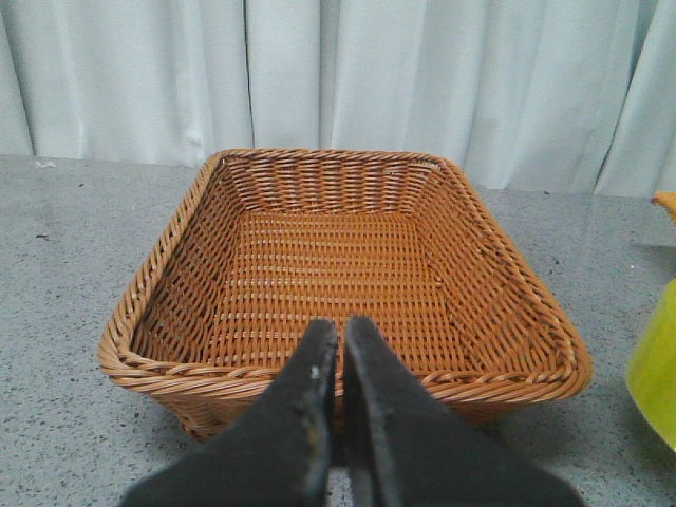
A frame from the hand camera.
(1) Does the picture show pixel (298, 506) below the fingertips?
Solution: Yes.
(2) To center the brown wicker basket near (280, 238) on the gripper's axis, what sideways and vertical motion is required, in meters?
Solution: Left 0.048 meters, down 0.098 meters.
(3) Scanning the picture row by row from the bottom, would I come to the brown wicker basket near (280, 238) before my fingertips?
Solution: No.
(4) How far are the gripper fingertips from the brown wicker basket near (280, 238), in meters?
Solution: 0.360 meters.
